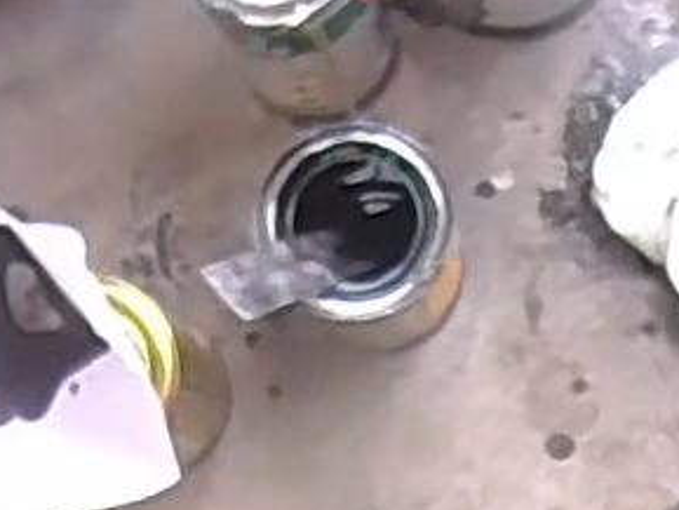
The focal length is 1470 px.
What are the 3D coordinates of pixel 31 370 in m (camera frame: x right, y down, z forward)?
(-0.093, 0.035, 0.457)

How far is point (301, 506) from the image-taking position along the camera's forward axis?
2.147 ft

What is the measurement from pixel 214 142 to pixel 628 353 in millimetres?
215

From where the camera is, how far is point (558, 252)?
2.174 feet

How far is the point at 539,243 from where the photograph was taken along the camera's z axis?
26.11 inches

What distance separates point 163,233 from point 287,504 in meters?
0.13

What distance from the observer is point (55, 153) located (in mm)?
683

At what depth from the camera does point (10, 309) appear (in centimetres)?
46.3

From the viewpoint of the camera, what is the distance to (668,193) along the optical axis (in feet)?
2.09

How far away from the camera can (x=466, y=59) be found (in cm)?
67.9

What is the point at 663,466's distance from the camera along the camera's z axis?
643mm

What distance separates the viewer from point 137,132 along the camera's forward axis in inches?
26.98

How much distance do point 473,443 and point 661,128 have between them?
0.16 metres

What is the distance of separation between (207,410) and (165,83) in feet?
0.52

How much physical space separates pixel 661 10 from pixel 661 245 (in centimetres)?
11.8

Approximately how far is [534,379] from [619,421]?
0.138ft

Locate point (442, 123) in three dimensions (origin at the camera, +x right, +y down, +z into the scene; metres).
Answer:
(0.047, -0.060, 0.671)

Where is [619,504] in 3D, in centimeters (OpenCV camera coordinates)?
(12.3, 11.0, 64.3)
